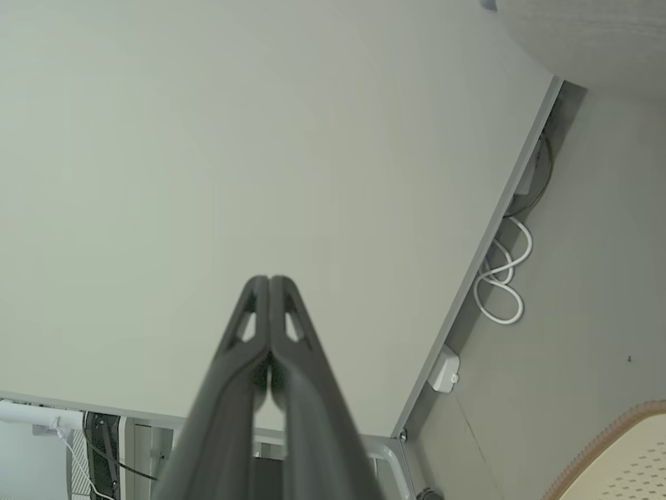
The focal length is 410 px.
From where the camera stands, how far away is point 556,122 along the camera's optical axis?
79.7 cm

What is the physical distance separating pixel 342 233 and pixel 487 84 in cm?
33.3

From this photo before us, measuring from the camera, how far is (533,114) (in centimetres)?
72.5

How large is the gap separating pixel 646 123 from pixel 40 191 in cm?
94.1

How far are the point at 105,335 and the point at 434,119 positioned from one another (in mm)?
753

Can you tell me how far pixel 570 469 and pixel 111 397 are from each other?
874mm

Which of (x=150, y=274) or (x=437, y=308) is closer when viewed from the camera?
(x=150, y=274)

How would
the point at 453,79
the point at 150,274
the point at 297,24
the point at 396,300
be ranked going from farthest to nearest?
1. the point at 396,300
2. the point at 150,274
3. the point at 453,79
4. the point at 297,24

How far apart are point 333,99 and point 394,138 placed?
120 mm

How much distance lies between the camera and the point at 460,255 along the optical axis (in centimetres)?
82.6

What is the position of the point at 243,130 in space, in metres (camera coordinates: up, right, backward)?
(0.194, -0.146, -0.662)

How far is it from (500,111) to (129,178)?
62.6 cm

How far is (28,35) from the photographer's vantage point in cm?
54.9

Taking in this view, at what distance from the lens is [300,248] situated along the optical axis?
77.1 centimetres

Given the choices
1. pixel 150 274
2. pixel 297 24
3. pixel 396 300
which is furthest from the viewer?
pixel 396 300

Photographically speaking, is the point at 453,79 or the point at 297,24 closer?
the point at 297,24

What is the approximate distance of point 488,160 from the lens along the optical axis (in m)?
0.748

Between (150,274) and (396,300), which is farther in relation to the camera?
(396,300)

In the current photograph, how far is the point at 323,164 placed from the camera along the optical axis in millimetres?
707

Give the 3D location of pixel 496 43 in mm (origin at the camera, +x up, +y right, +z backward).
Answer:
(313, 246, -668)

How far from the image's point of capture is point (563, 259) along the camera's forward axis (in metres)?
0.724

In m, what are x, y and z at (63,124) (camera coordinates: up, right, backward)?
(0.205, -0.433, -0.611)

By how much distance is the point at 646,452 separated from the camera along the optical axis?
1.365 feet
